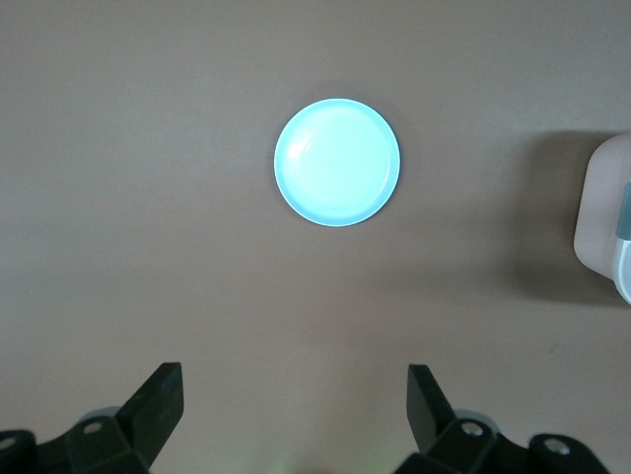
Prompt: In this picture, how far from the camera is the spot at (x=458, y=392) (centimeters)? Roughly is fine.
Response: 63 cm

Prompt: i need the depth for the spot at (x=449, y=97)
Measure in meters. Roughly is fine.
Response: 0.55 m

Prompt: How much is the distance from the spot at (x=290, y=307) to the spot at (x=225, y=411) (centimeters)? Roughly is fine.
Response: 23 cm

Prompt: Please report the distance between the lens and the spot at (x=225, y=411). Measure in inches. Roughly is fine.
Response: 26 in

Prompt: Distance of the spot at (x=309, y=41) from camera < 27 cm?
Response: no

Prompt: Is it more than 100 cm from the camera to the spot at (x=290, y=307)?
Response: no

